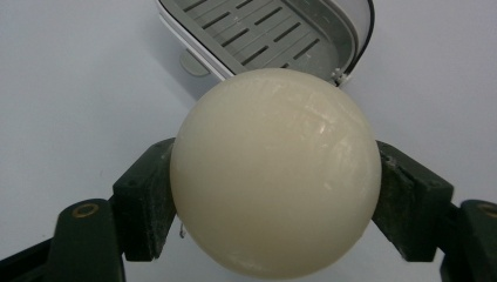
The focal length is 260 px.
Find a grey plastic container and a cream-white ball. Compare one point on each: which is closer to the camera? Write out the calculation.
Grey plastic container: at (303, 35), depth ~ 18.3 cm
Cream-white ball: at (277, 167), depth ~ 7.2 cm
Comparison: 7.2 < 18.3
Closer: cream-white ball
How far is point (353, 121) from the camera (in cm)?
7.5
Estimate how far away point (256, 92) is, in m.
0.075
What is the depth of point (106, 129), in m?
0.181
